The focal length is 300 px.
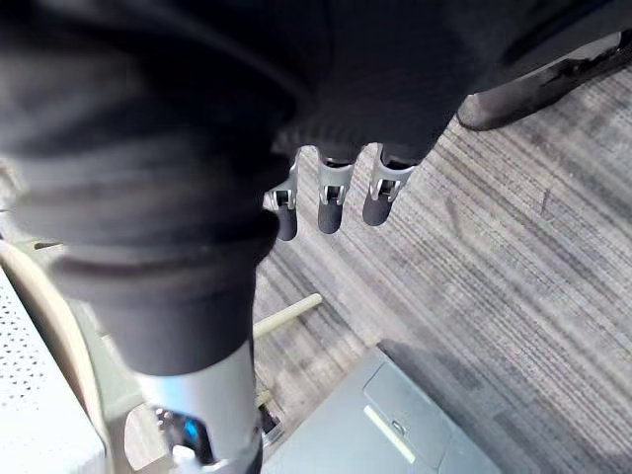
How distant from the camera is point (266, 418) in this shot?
2.866 ft

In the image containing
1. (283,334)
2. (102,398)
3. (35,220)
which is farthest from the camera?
(283,334)

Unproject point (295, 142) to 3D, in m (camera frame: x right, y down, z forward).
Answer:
(-0.003, -0.026, 0.074)

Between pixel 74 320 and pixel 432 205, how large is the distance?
49.8 cm

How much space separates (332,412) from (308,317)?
0.269 m

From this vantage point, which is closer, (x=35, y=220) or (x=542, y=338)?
(x=35, y=220)

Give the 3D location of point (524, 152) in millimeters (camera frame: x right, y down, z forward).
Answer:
(263, -116, 358)

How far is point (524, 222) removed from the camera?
1.239 feet

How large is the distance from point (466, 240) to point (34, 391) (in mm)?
573

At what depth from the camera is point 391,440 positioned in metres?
0.416

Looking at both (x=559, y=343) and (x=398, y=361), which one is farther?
(x=398, y=361)

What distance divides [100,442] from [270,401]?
62.2cm

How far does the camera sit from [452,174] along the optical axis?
16.10 inches

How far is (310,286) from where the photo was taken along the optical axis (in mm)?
640

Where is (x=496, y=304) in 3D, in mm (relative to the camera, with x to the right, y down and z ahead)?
(270, 80, 426)

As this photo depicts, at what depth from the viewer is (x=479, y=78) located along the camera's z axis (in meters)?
0.067

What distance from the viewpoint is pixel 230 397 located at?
6.1 centimetres

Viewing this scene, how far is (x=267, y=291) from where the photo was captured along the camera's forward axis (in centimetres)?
73.1

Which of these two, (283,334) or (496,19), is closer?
(496,19)

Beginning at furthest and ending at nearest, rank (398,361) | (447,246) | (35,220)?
(398,361), (447,246), (35,220)

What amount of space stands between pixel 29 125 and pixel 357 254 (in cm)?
52.4

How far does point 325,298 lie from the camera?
2.051 feet

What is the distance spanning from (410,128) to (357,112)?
21 millimetres
